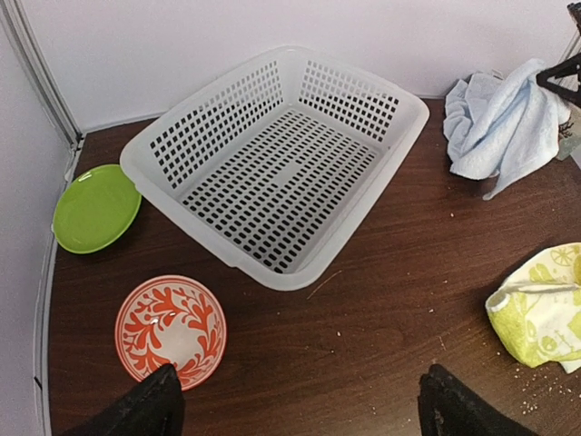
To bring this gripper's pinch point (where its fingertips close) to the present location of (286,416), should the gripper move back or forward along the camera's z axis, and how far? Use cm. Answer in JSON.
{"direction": "forward", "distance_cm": 18.3}

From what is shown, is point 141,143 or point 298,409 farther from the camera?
point 141,143

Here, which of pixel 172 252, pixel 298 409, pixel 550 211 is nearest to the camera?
pixel 298 409

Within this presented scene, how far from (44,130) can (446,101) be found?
2.654 ft

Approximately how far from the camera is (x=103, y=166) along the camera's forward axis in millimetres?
402

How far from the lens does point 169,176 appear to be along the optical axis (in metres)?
0.377

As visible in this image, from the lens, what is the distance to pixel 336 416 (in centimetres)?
27.8

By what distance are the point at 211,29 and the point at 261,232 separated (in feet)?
1.108

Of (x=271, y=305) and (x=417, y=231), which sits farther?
(x=417, y=231)

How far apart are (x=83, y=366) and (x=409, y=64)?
2.426 ft

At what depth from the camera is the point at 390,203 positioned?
42.3 cm

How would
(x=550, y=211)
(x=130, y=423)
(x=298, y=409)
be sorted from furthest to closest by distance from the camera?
(x=550, y=211) → (x=298, y=409) → (x=130, y=423)

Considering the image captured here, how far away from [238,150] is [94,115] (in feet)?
1.054

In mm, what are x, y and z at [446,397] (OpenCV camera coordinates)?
(44, 50, 74)

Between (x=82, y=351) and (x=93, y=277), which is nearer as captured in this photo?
(x=82, y=351)

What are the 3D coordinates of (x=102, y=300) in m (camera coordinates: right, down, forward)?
(-0.244, 0.090, 0.320)

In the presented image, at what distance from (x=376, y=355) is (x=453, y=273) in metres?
0.157

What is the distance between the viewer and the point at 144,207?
39.2 cm

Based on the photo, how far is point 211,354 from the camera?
276mm

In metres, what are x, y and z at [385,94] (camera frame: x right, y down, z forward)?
(0.131, -0.198, 0.416)

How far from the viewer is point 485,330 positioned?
1.091 feet

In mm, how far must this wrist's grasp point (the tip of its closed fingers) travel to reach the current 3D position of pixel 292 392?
231

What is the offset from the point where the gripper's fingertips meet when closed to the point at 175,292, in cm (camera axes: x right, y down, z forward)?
(-12.9, 1.4, 20.5)

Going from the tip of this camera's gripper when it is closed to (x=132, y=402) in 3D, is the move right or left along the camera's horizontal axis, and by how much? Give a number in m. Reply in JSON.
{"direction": "left", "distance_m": 0.046}

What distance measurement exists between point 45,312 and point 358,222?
0.426 m

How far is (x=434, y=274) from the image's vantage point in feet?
1.217

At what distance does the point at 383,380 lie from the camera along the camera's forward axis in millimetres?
301
